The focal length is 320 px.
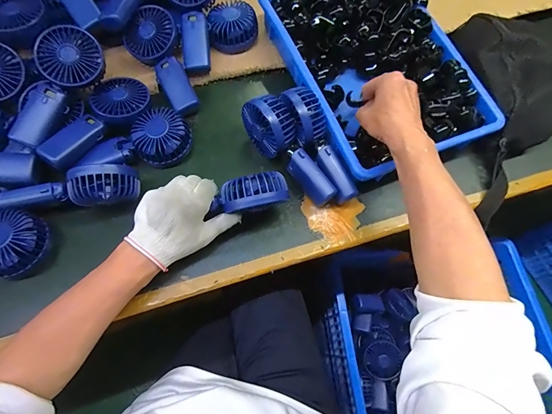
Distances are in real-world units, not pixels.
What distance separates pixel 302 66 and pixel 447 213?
300mm

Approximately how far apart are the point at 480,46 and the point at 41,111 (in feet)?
2.231

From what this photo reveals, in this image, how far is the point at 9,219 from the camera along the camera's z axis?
15.45 inches

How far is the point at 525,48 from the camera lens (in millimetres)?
526

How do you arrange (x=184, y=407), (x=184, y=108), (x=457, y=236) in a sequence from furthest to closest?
(x=184, y=108) → (x=184, y=407) → (x=457, y=236)

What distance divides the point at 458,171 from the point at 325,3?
0.349m

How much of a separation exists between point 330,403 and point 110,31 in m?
0.687

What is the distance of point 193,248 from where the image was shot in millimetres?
399

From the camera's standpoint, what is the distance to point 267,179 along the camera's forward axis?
1.307 feet

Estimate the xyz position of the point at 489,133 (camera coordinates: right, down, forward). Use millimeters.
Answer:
(311, -107, 491)

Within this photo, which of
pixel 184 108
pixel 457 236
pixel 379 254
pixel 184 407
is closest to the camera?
pixel 457 236

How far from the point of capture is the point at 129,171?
40.0 centimetres

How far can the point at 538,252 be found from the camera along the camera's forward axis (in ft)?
3.777

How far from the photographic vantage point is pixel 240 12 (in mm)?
527

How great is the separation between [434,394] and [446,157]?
0.401m

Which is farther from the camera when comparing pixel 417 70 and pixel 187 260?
pixel 417 70

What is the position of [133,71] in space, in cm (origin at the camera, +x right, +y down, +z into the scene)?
(-24.8, -23.5, 53.8)

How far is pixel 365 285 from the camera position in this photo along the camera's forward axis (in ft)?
2.632

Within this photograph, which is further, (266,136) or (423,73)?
(423,73)

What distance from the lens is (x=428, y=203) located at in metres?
0.338

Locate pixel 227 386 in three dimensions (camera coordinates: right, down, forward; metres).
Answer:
(-0.072, 0.261, 0.459)

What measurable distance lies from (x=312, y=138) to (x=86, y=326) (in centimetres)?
37.2

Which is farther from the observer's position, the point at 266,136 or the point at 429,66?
the point at 429,66
